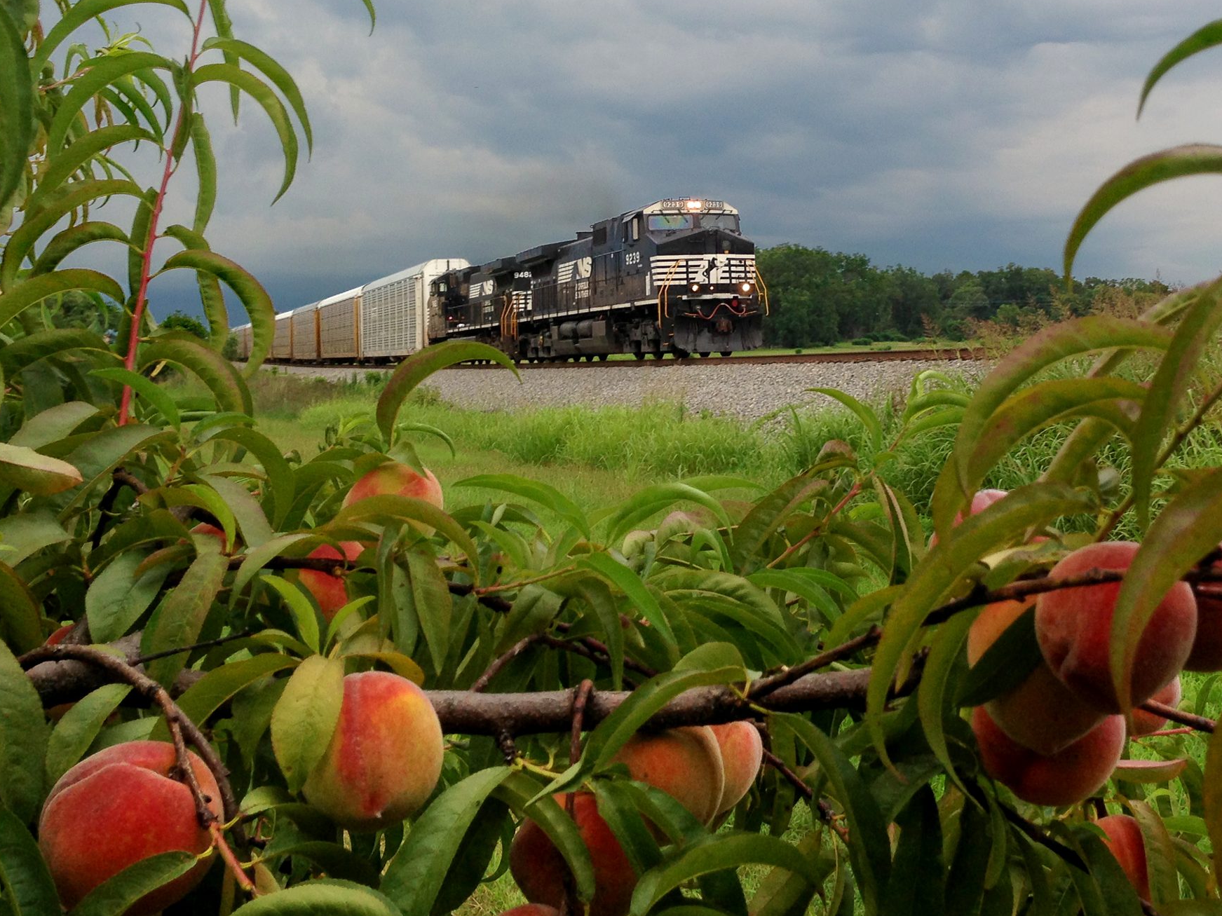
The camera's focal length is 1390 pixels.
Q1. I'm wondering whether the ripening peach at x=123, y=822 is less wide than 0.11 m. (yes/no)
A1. yes

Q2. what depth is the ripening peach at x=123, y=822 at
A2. 47.9 cm

